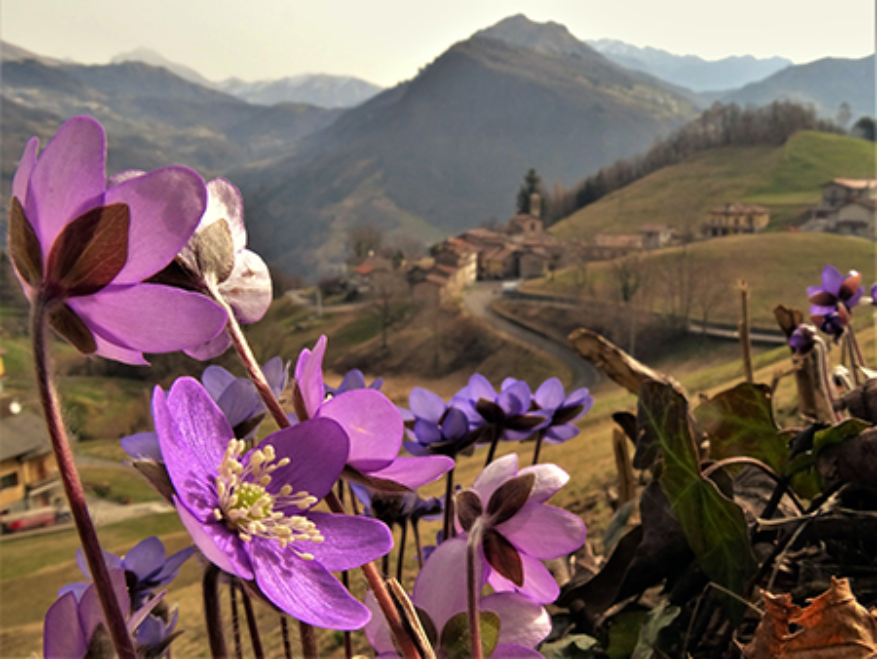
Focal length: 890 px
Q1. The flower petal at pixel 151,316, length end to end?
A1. 0.014 m

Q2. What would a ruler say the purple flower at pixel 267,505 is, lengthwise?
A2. 0.028 m

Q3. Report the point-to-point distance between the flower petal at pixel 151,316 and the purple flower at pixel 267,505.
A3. 0.020 m

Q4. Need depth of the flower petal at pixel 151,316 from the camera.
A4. 0.079 m

